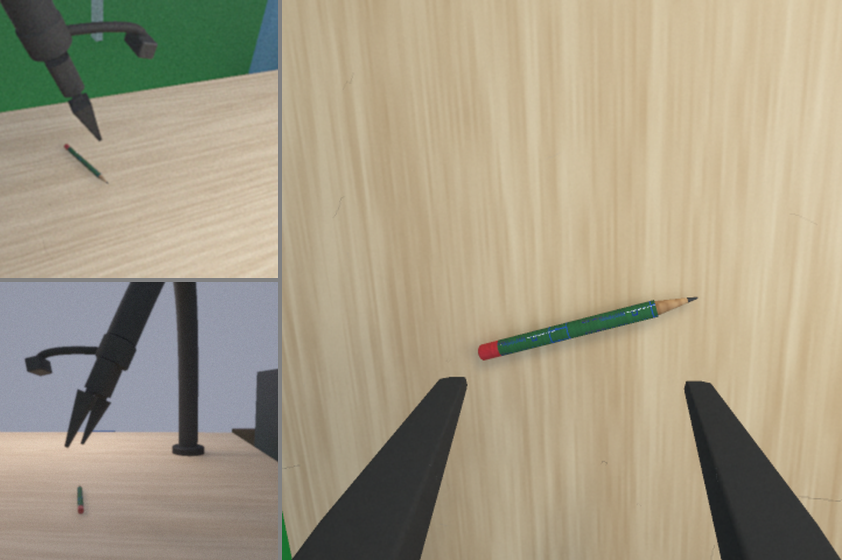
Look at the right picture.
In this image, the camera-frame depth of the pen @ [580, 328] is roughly 21cm.
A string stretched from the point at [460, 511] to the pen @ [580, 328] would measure 16cm.
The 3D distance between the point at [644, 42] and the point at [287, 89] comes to 19cm.
